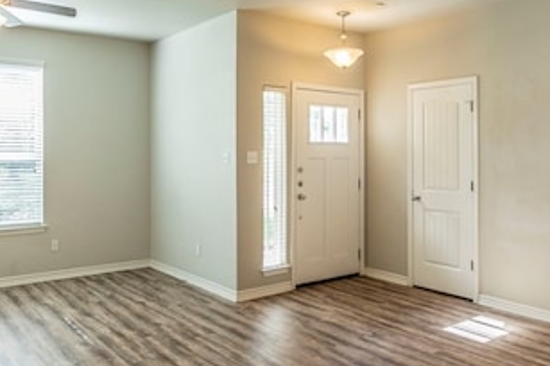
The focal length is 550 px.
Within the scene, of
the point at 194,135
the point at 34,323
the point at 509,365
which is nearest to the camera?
the point at 509,365

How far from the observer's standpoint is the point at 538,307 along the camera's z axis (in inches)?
187

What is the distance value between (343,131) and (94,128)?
297cm

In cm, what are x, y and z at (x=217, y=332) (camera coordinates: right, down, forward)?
(-45, 119, 461)

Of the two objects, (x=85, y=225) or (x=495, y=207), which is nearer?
(x=495, y=207)

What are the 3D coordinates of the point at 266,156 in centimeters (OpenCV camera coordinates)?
(-8, -28, 567)

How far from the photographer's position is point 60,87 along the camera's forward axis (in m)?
6.42

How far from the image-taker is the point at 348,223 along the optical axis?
6.29m

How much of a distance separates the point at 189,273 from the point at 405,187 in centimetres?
258

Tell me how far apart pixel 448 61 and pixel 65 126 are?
4341mm

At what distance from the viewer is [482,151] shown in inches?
201

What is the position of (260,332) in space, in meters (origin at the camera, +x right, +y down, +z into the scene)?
(-0.11, 1.19, 4.57)

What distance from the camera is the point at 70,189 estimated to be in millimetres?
6594

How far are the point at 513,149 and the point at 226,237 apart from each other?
2847 millimetres

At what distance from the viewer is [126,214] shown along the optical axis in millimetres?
7002

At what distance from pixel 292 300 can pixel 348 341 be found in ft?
4.03

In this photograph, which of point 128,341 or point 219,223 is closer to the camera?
point 128,341

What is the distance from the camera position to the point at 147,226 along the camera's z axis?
23.5 feet

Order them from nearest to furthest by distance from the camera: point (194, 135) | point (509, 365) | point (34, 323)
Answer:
point (509, 365) < point (34, 323) < point (194, 135)

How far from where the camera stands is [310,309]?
17.0ft

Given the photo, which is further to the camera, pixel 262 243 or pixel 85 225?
pixel 85 225

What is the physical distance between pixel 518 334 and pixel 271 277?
2.38 m

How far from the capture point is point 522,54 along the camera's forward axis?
185 inches
